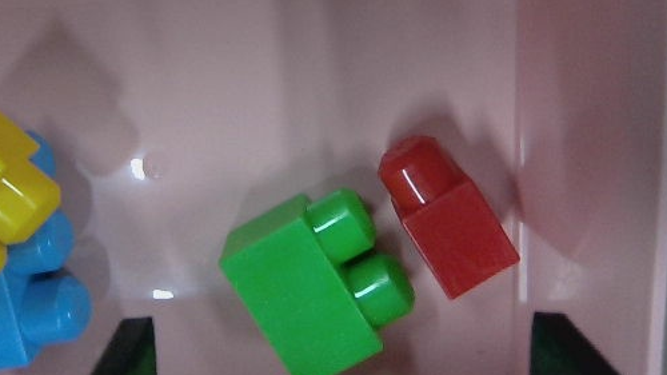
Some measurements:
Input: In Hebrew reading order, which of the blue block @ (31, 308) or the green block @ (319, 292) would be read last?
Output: the blue block
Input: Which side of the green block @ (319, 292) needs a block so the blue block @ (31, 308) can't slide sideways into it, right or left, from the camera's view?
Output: left
